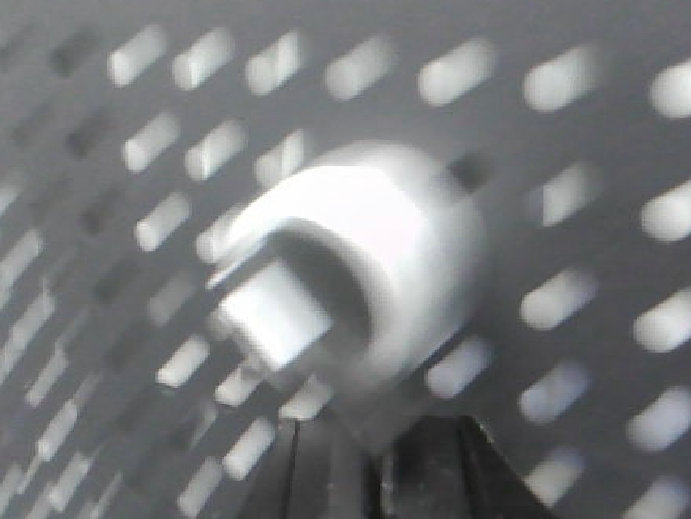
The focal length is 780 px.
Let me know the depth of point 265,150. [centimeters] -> 15.4
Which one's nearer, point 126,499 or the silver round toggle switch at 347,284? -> silver round toggle switch at 347,284
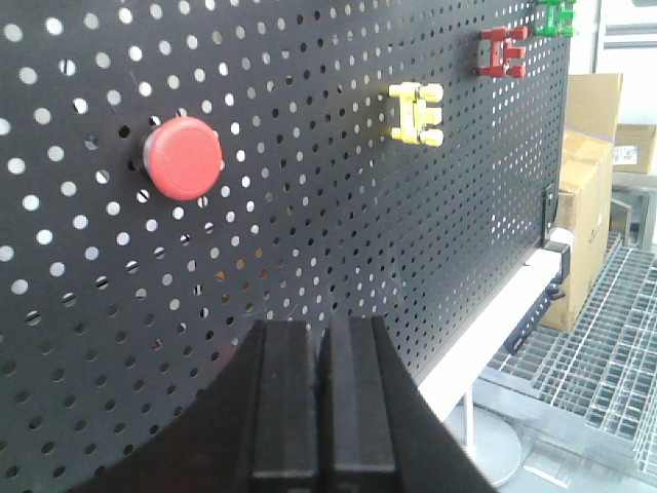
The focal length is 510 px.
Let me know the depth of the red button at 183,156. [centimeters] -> 23.3
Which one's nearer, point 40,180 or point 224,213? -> point 40,180
